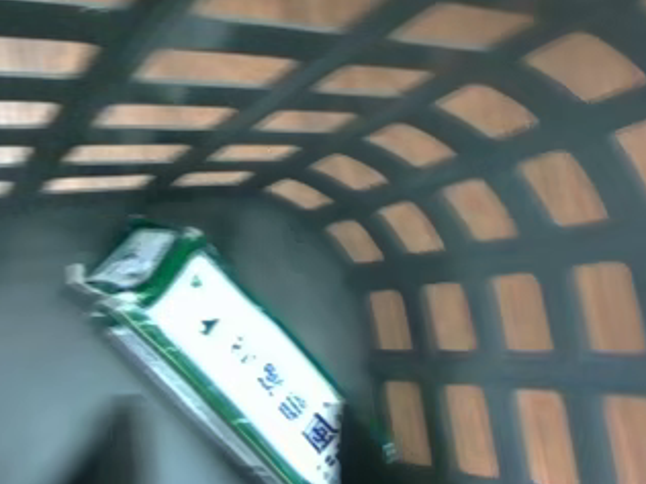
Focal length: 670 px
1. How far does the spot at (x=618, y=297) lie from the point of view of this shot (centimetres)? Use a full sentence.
From where the picture was taken, the spot at (x=618, y=297) is about 15.9 centimeters away.
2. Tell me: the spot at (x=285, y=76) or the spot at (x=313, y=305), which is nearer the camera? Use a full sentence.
Of the spot at (x=285, y=76) and the spot at (x=313, y=305), nearest the camera position is the spot at (x=285, y=76).
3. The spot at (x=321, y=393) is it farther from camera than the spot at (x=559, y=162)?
Yes
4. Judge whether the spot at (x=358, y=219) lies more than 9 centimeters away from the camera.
Yes
